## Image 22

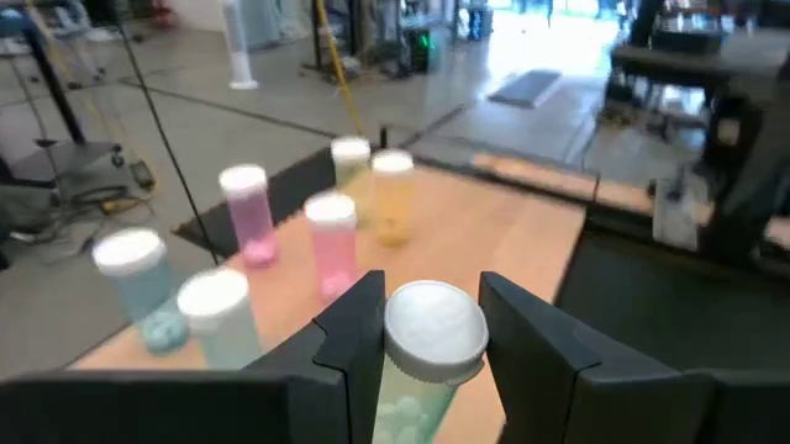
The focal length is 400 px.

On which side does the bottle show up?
Left.

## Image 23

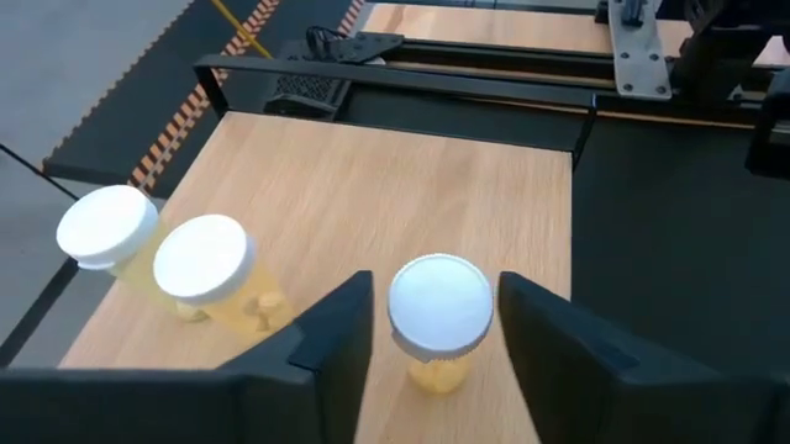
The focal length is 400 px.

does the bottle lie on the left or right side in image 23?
Left.

